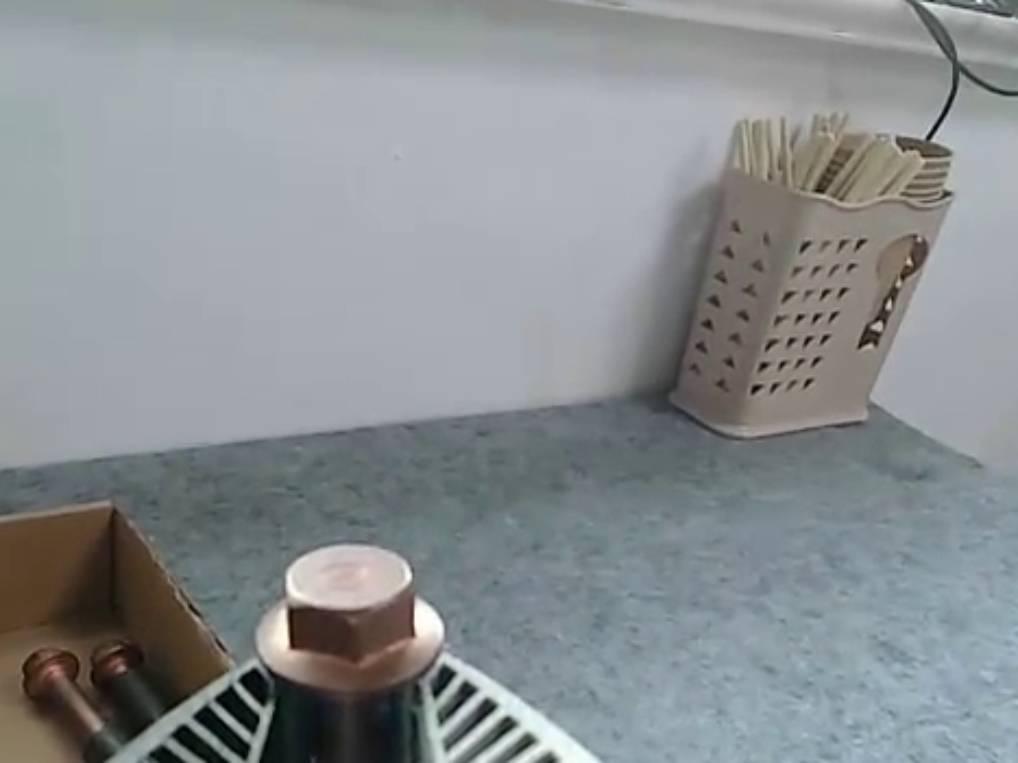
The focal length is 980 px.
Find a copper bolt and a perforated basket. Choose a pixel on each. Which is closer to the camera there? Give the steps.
Copper bolt: pixel (352, 624), depth ≈ 11.1 cm
Perforated basket: pixel (805, 275), depth ≈ 59.9 cm
Comparison: 11.1 < 59.9
Closer: copper bolt
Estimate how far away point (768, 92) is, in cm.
59.9
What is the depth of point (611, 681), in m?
0.410
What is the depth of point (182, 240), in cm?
47.3
